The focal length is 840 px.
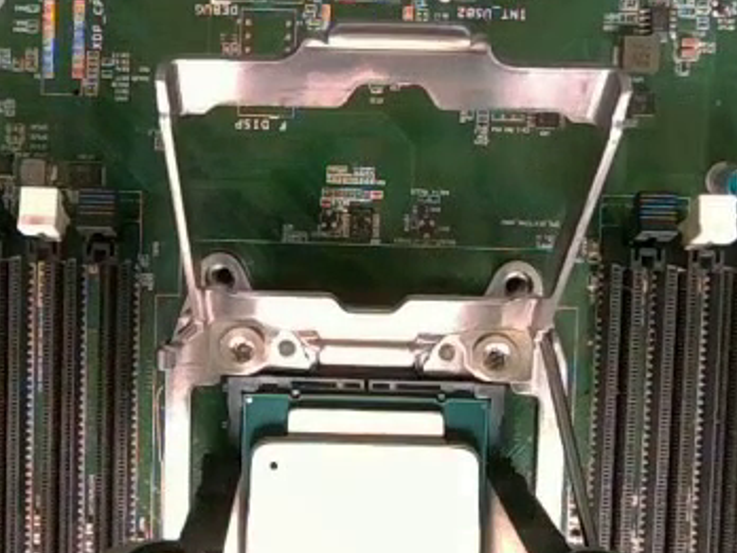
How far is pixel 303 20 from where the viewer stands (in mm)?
156

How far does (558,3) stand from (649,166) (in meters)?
0.036

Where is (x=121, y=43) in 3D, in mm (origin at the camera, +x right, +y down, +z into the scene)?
(-47, -45, 156)

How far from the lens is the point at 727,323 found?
16.3cm

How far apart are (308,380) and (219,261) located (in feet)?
0.092

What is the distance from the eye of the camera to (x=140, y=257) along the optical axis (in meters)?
0.160

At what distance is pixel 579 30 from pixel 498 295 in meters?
0.053

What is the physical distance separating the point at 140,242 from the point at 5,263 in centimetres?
2.6

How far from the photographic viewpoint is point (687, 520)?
169 millimetres

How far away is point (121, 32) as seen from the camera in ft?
0.510

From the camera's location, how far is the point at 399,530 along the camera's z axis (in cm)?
15.6

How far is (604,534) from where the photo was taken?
17.0 centimetres

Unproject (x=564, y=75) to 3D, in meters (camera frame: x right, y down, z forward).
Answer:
(0.036, -0.037, 0.156)

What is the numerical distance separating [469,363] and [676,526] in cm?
5.2

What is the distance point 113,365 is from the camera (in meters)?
0.161

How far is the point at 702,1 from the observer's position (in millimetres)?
160

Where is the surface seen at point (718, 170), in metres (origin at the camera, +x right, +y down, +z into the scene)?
(0.067, -0.020, 0.163)

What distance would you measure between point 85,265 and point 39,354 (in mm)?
20
